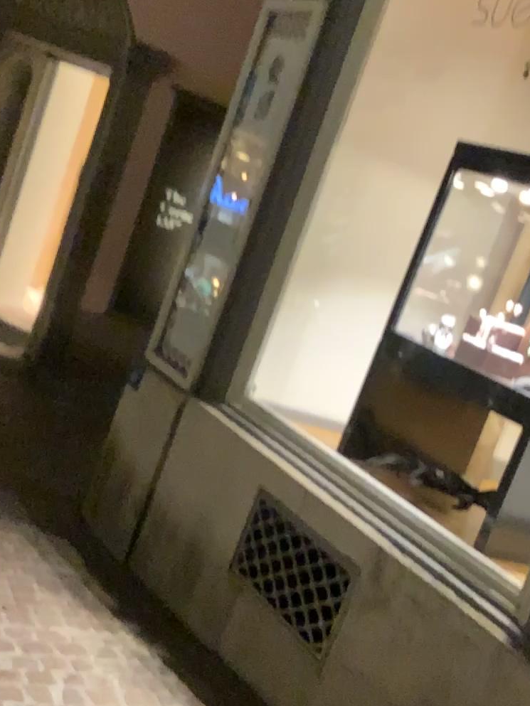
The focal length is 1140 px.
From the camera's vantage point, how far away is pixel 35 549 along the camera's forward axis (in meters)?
4.43

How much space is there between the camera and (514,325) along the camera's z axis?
4453mm

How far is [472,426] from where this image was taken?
4.47 m

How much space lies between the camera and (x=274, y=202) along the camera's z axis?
440cm

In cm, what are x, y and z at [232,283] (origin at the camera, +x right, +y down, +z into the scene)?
(-13, -27, 452)

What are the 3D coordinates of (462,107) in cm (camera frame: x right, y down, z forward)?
(77, -96, 449)

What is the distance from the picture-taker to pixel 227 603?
3.95 metres

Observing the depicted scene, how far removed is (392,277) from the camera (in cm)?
451

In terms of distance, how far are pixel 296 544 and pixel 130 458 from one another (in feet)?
4.04

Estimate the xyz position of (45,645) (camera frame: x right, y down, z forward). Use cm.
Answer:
(-68, 91, 354)

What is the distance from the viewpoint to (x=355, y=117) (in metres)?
4.32

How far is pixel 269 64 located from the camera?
15.1 ft

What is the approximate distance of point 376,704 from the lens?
10.3 ft
